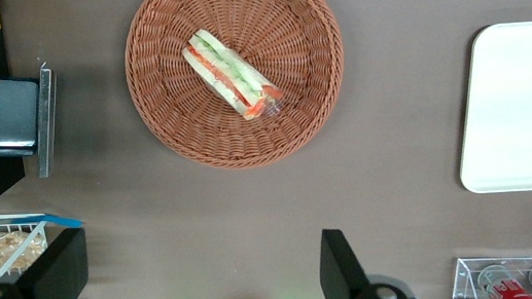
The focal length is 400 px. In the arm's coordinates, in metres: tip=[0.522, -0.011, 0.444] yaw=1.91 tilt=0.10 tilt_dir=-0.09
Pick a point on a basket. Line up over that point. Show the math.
Basket: at (172, 10)
Going straight down, the gripper lands at: (236, 79)
Error right in the picture ≈ -0.091 m
Error up in the picture ≈ 0.082 m
Picture right, in the arm's axes = (cos(yaw), sin(yaw)) = (cos(1.91), sin(1.91)) = (-0.333, 0.943)
Picture up, in the arm's axes = (-sin(yaw), cos(yaw)) = (-0.943, -0.333)
Move = error right · picture right + error up · picture up = -0.091 · (-0.333, 0.943) + 0.082 · (-0.943, -0.333) = (-0.047, -0.113) m
Goal = tip + move = (0.522, -0.011) + (-0.047, -0.113) = (0.475, -0.124) m
Length of the move = √((-0.047)² + (-0.113)²) = 0.122 m
Already lined up (within 0.02 m)? 0.122 ≥ 0.02, so no
